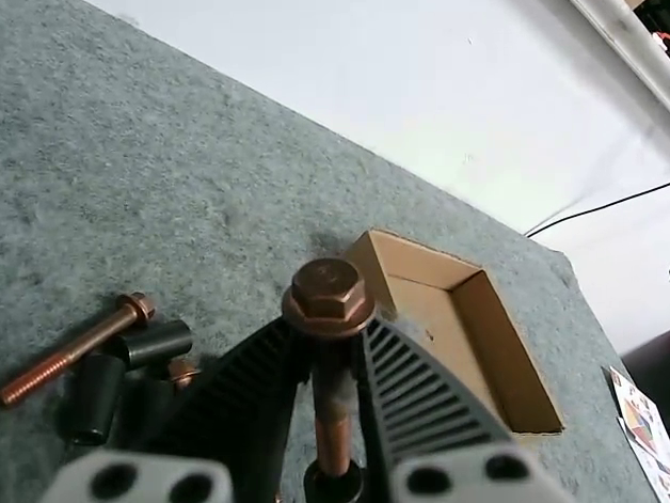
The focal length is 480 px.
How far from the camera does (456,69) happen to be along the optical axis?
51.1 centimetres

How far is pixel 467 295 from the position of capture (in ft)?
1.40

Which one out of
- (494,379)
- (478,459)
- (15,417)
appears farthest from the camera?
(494,379)

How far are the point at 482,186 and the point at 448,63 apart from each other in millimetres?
221

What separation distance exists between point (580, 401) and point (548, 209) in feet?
1.19

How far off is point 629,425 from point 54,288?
0.55m

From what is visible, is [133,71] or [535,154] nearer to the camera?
[133,71]

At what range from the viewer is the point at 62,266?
8.82 inches

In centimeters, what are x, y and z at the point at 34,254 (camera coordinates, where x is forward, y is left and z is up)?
(21.9, 13.7, -0.1)

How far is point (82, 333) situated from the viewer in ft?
0.67

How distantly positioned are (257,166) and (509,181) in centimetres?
43.7

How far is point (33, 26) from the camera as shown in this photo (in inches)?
12.06

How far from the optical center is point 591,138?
64.3cm

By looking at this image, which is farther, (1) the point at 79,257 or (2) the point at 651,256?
(2) the point at 651,256

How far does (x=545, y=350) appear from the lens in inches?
19.22

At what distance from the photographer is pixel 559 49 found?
20.29 inches

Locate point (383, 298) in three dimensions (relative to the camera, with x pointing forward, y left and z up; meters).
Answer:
(0.305, -0.031, -0.030)
